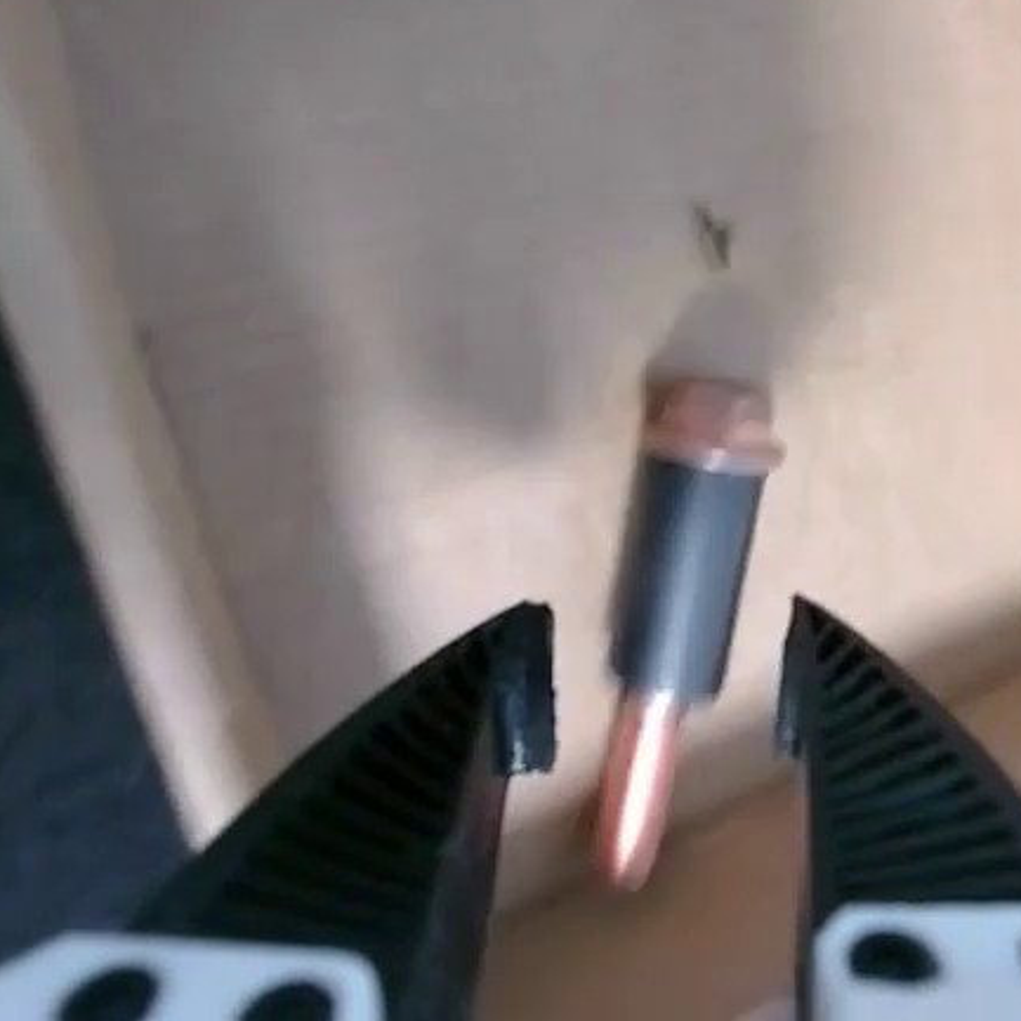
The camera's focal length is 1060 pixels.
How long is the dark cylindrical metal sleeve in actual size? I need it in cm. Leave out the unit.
3.7
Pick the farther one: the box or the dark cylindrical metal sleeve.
dark cylindrical metal sleeve
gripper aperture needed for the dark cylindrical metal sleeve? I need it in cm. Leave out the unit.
1.8
